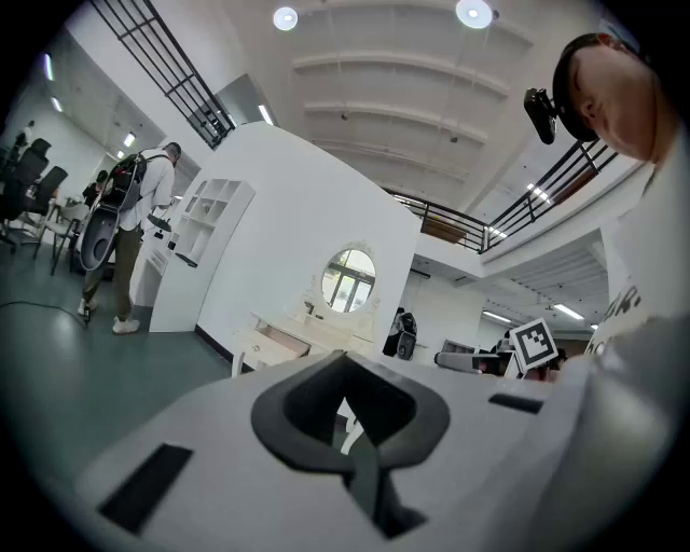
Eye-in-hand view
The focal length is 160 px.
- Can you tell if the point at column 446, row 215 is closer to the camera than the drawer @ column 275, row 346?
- no
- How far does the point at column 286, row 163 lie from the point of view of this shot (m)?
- 1.95 m
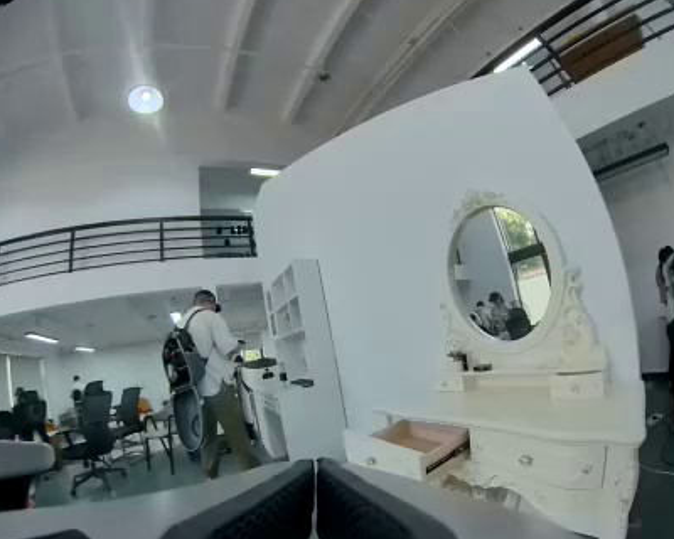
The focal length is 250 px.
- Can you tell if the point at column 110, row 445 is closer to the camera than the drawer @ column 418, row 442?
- no
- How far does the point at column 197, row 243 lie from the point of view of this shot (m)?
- 4.11 m
